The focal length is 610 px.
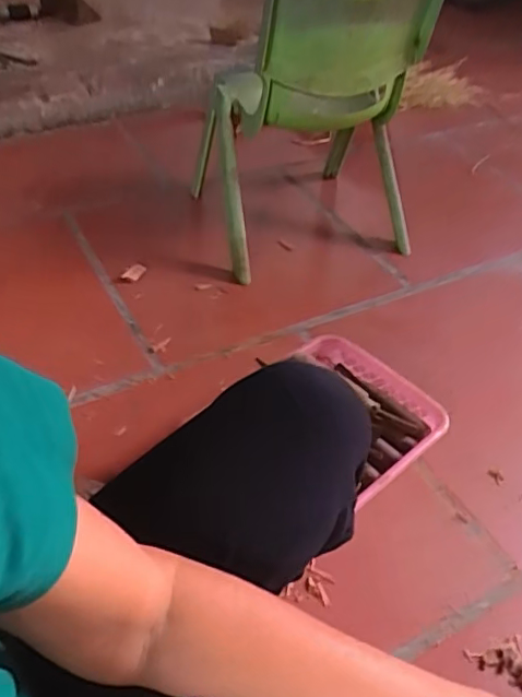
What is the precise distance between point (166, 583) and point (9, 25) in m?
1.551

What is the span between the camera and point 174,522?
45.6 cm

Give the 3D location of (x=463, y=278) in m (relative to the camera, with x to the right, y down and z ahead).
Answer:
(0.401, -0.140, 1.220)

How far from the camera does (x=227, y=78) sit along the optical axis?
116.5 cm

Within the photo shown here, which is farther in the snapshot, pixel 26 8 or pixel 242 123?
pixel 26 8

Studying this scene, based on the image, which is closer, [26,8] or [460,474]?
[460,474]

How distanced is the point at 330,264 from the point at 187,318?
32.1 centimetres

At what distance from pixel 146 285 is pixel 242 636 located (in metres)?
0.800

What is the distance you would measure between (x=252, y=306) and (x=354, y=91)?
0.411 meters

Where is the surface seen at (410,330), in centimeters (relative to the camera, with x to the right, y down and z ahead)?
(26.9, -3.3, 111.1)

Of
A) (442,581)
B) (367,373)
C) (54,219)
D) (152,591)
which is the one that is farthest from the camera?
(54,219)

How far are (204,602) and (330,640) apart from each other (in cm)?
7.8

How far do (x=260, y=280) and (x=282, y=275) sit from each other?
0.047 metres

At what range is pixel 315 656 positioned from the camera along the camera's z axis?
1.184 ft

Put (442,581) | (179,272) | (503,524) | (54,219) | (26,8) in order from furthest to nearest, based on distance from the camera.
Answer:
(26,8), (54,219), (179,272), (503,524), (442,581)

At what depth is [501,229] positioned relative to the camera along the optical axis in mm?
1553

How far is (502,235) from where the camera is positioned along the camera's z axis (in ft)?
5.095

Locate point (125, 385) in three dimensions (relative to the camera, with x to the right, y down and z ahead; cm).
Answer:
(-20.9, 5.6, 93.9)

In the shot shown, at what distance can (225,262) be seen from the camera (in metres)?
1.143

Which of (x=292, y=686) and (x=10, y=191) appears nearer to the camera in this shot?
(x=292, y=686)

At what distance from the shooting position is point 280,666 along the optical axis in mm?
356

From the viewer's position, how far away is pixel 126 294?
107.3cm

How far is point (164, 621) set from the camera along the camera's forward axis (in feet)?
1.157
